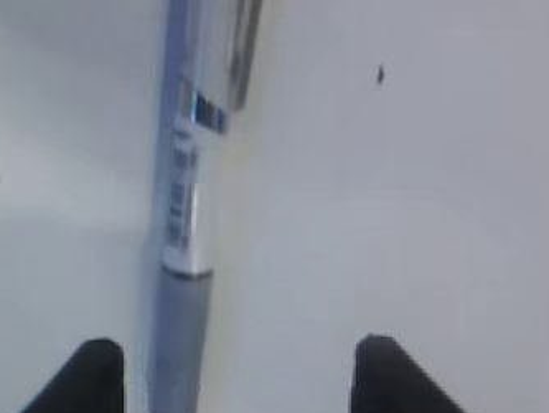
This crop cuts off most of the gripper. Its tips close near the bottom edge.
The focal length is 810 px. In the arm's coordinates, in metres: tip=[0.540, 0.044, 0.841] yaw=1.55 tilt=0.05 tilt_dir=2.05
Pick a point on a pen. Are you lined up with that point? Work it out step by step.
Pen: pixel (193, 161)
Going straight down, the gripper lands at: (224, 233)
Offset right in the image ≈ -0.006 m
Offset up in the image ≈ 0.018 m
Image right, in the arm's axes = (cos(yaw), sin(yaw)) = (cos(1.55), sin(1.55)) = (0.021, 1.000)
Image up, in the arm's axes = (-sin(yaw), cos(yaw)) = (-1.000, 0.021)
Move = offset right · image right + offset up · image up = -0.006 · (0.021, 1.000) + 0.018 · (-1.000, 0.021) = (-0.018, -0.006) m
New position = tip + move = (0.540, 0.044) + (-0.018, -0.006) = (0.522, 0.038) m
Length of the move = √((-0.018)² + (-0.006)²) = 0.019 m
Lined up (within 0.02 m)? 0.019 < 0.02, so yes
